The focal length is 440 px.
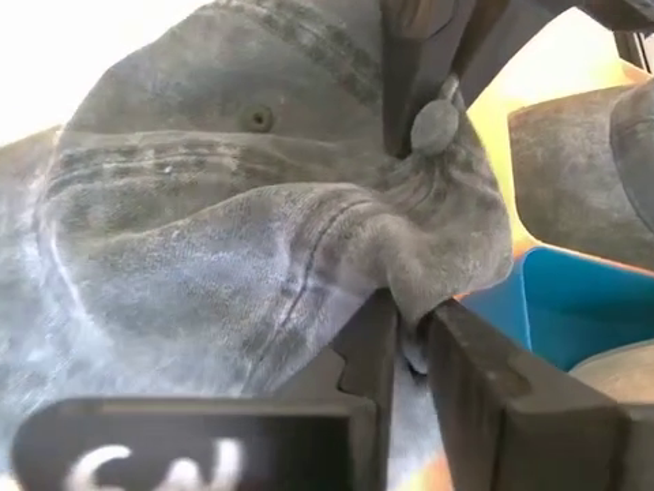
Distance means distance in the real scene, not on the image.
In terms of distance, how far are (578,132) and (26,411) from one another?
1.123 ft

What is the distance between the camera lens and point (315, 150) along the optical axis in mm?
150

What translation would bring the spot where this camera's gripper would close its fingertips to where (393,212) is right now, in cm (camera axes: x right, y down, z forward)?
(0.0, -2.8, 1.6)

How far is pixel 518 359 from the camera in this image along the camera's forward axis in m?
0.067

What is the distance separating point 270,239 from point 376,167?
1.80 inches

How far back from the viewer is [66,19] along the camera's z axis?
0.249 meters

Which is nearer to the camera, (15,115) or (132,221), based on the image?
(132,221)

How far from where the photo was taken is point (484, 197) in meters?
0.122

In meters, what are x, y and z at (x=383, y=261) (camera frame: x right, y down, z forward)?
(0.014, 0.004, 0.110)

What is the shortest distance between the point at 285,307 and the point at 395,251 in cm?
3.6

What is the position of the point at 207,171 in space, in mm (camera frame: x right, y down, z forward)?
(-37, -23, 141)

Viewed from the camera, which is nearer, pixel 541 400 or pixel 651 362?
pixel 541 400

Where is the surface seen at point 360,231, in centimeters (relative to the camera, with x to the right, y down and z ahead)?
(0.9, -0.4, 11.5)

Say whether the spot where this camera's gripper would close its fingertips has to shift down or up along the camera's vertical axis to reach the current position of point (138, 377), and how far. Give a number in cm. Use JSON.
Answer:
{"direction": "down", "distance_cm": 2.0}

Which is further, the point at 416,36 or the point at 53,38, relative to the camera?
the point at 53,38

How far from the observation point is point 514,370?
0.209 ft

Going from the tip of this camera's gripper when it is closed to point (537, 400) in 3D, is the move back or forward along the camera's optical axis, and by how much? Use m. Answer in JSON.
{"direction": "back", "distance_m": 0.053}

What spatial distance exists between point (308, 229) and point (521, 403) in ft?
0.248

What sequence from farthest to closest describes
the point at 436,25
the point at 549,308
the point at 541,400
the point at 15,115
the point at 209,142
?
the point at 549,308
the point at 15,115
the point at 209,142
the point at 436,25
the point at 541,400

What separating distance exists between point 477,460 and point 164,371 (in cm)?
9.6

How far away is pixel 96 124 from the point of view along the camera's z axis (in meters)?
0.146

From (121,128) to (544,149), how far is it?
285 millimetres

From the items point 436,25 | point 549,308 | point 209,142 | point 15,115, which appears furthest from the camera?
point 549,308

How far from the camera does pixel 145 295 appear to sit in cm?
12.8

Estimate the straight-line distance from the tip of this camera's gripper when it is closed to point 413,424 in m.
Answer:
0.028

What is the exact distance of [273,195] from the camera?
0.125 m

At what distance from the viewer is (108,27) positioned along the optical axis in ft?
0.841
